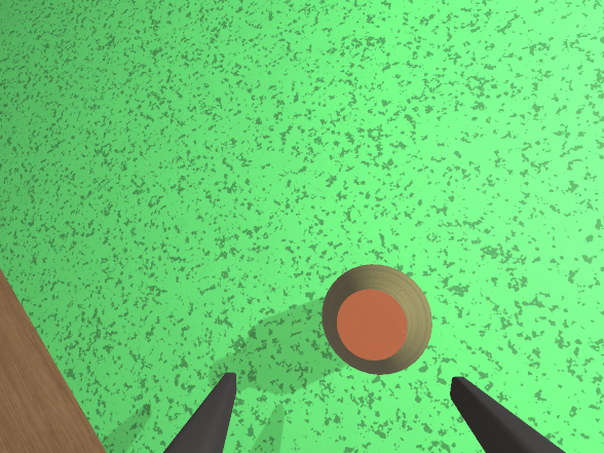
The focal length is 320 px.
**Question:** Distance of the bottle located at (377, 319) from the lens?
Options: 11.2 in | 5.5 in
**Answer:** 5.5 in

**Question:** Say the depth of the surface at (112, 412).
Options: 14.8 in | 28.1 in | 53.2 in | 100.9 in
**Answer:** 14.8 in

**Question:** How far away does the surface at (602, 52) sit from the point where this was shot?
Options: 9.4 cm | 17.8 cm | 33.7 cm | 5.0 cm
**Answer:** 33.7 cm

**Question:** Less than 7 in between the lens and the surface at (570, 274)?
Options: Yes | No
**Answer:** No

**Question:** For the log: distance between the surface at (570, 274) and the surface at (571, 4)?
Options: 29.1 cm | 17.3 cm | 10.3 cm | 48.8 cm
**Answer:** 29.1 cm

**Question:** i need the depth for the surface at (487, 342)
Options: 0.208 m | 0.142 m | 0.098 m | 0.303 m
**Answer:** 0.303 m

